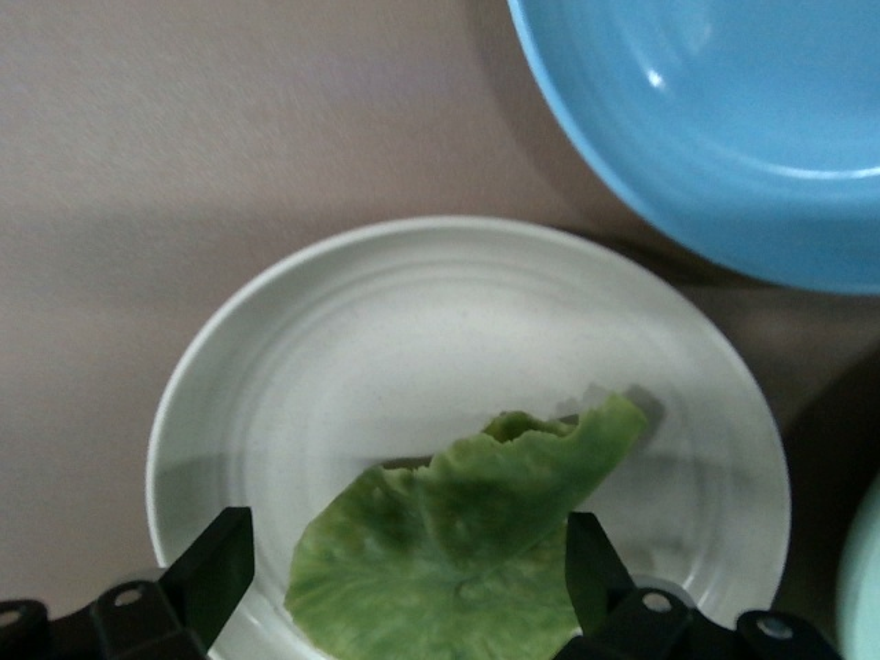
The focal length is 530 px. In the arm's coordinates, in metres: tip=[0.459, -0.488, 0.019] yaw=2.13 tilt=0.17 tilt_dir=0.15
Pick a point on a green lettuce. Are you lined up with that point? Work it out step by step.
Green lettuce: pixel (468, 550)
Where the gripper would land: (414, 522)
Offset right in the image ≈ 0.017 m
Offset up in the image ≈ -0.005 m
Image right, in the arm's axes = (cos(yaw), sin(yaw)) = (cos(2.13), sin(2.13)) = (-0.531, 0.848)
Image up, in the arm's axes = (-sin(yaw), cos(yaw)) = (-0.848, -0.531)
Move = offset right × image right + offset up × image up = 0.017 × (-0.531, 0.848) + (-0.005) × (-0.848, -0.531) = (-0.005, 0.017) m
New position = tip + move = (0.459, -0.488) + (-0.005, 0.017) = (0.454, -0.471) m
Distance to move = √((-0.005)² + 0.017²) = 0.018 m
Lined up (within 0.02 m)? 0.018 < 0.02, so yes
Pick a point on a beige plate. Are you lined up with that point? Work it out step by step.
Beige plate: pixel (413, 330)
Where the gripper would land: (414, 522)
Offset right in the image ≈ 0.000 m
Offset up in the image ≈ 0.061 m
Image right, in the arm's axes = (cos(yaw), sin(yaw)) = (cos(2.13), sin(2.13)) = (-0.531, 0.848)
Image up, in the arm's axes = (-sin(yaw), cos(yaw)) = (-0.848, -0.531)
Move = offset right × image right + offset up × image up = 0.000 × (-0.531, 0.848) + 0.061 × (-0.848, -0.531) = (-0.052, -0.032) m
New position = tip + move = (0.459, -0.488) + (-0.052, -0.032) = (0.407, -0.520) m
Distance to move = √((-0.052)² + (-0.032)²) = 0.061 m
Lined up (within 0.02 m)? 0.061 ≥ 0.02, so no
